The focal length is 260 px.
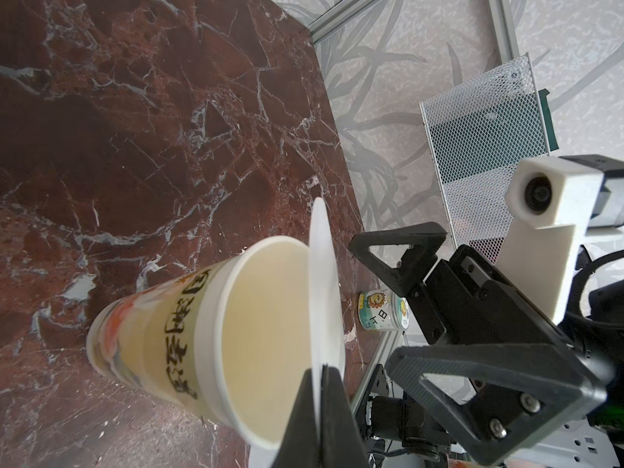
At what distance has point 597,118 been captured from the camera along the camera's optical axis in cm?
47.3

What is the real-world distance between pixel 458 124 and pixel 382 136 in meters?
0.20

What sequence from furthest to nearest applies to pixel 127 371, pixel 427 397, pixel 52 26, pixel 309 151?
pixel 309 151 > pixel 52 26 > pixel 127 371 > pixel 427 397

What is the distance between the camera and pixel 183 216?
0.28 meters

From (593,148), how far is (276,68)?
62.0 cm

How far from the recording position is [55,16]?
21.9 cm

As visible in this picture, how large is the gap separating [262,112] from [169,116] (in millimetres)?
166

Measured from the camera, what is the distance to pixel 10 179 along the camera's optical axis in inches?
7.15

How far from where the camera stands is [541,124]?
45.6 centimetres

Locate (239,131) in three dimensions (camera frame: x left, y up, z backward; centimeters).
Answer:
(10.0, 13.4, -36.8)

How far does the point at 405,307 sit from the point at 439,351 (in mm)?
468

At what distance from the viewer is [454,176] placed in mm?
516

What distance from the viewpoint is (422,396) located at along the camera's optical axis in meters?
0.12

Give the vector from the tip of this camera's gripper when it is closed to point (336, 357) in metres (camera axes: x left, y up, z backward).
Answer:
(-0.007, 0.000, -0.018)

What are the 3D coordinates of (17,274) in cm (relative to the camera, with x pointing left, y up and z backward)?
(19.0, -2.4, -17.7)

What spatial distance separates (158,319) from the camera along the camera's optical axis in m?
0.13

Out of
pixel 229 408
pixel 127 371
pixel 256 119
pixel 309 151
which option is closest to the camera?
pixel 229 408

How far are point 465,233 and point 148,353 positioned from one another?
1.881ft

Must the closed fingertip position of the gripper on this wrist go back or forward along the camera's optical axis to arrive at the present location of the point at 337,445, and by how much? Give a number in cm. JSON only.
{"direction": "back", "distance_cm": 3.5}

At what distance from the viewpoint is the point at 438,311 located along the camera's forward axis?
0.20 meters

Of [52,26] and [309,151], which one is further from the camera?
[309,151]

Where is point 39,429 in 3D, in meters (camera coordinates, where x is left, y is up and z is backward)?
(0.171, -0.115, -0.171)

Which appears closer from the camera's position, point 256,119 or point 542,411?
point 542,411

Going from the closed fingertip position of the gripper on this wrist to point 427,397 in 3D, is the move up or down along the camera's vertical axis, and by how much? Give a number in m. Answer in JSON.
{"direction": "down", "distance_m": 0.024}

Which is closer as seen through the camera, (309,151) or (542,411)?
(542,411)

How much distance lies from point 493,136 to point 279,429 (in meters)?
0.58

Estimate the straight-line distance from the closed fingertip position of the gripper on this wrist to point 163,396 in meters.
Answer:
0.09
